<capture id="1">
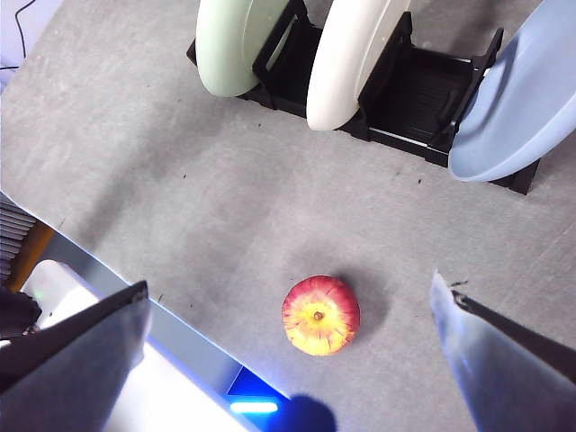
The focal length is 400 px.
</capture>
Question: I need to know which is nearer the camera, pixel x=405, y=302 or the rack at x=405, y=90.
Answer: pixel x=405, y=302

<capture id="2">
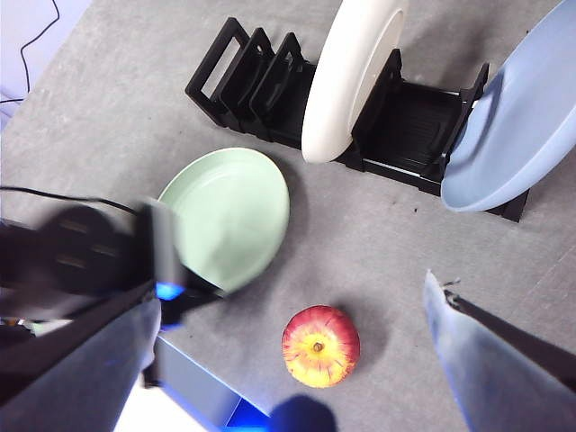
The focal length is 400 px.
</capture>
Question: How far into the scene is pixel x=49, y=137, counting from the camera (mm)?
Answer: 717 mm

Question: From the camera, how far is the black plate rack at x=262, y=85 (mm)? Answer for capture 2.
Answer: 472 mm

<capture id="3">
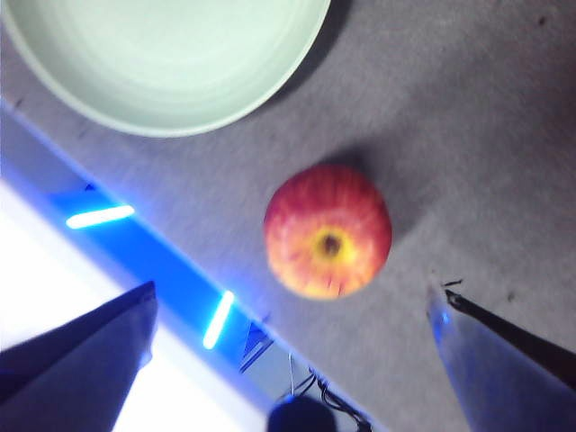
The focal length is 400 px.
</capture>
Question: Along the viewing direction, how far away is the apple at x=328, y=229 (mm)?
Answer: 207 mm

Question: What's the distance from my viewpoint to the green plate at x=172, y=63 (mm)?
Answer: 253 mm

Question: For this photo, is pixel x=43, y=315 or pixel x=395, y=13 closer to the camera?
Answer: pixel x=395, y=13

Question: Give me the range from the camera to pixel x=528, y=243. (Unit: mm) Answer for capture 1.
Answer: 371 mm

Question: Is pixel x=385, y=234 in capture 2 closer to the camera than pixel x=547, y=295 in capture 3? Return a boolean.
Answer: false

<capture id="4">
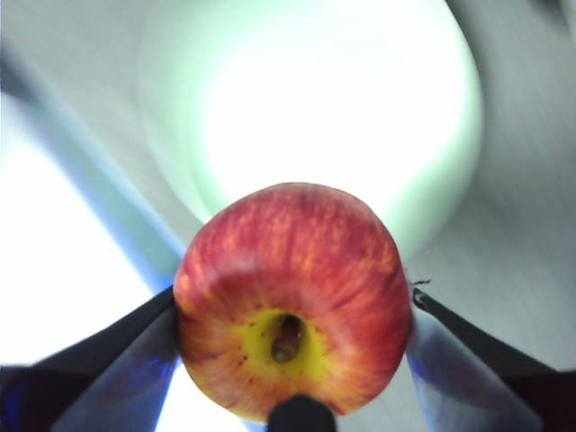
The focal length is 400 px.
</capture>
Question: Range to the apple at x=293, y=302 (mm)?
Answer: 99 mm

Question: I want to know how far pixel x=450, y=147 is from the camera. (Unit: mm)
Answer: 244 mm

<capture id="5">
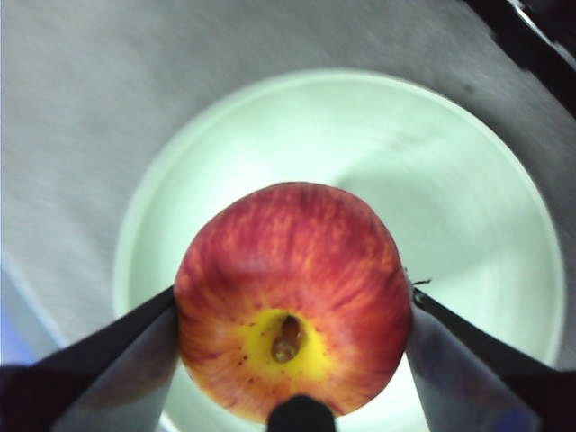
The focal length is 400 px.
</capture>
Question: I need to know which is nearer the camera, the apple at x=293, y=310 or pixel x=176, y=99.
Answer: the apple at x=293, y=310

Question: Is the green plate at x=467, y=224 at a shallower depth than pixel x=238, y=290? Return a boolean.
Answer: false

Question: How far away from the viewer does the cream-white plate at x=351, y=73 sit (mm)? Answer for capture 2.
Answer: 316 mm

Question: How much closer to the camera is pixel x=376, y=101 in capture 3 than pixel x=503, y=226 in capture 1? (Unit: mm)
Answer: 130 mm

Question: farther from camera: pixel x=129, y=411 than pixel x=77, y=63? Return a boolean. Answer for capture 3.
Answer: false

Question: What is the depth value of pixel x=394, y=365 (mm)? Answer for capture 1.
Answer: 82 mm

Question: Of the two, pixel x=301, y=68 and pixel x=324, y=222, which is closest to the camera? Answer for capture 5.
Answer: pixel x=324, y=222

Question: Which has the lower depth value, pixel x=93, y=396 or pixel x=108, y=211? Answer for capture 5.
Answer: pixel x=93, y=396

